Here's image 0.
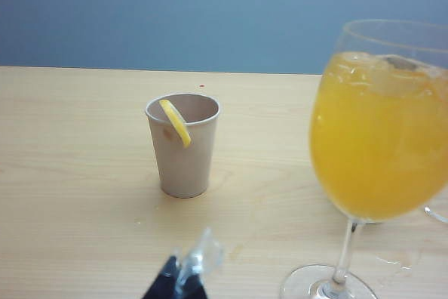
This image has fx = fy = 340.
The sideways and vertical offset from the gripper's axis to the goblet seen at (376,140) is 3 inches right and 0 inches up.
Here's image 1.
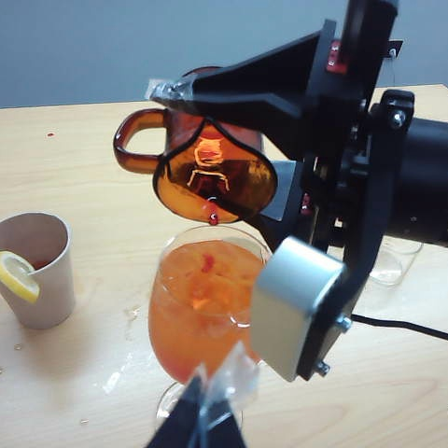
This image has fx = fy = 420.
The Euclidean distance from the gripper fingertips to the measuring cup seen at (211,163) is 5 inches.
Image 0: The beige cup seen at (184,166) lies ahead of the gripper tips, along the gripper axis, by 8 inches.
